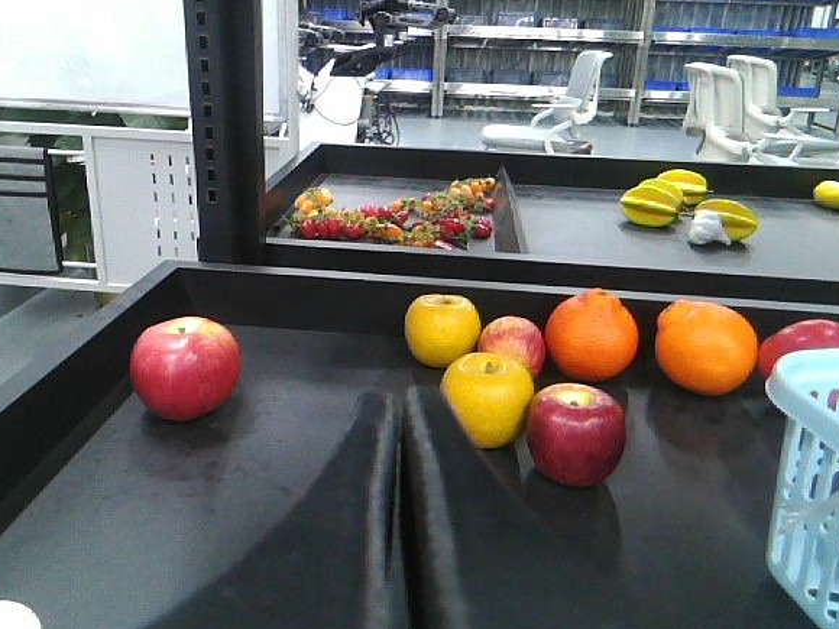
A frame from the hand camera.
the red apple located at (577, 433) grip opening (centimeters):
8
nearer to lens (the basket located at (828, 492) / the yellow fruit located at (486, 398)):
basket
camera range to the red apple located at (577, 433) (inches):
22
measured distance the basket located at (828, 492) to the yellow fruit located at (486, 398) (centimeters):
26
